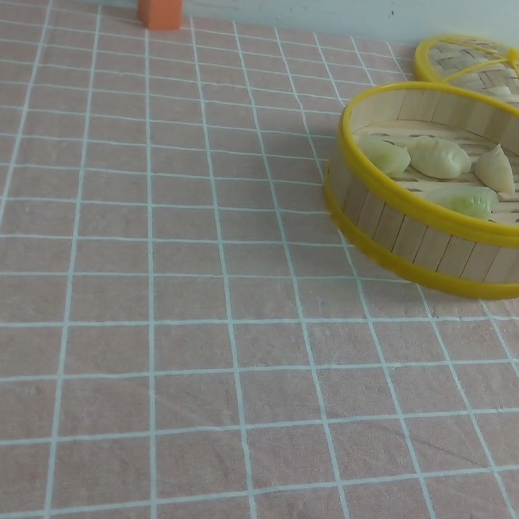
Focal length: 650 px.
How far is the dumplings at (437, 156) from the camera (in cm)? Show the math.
True span ≈ 3.5 cm
Opposite edges: (434, 177), (441, 139)
Span in the image = √((441 − 434)² + (177 − 139)²) = 39 px
Distance from the camera = focal length × true span / span in the image = 650 × 3.5 / 39 = 58.3 cm
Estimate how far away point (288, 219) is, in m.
0.53
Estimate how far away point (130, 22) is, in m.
0.73
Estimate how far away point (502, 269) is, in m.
0.49
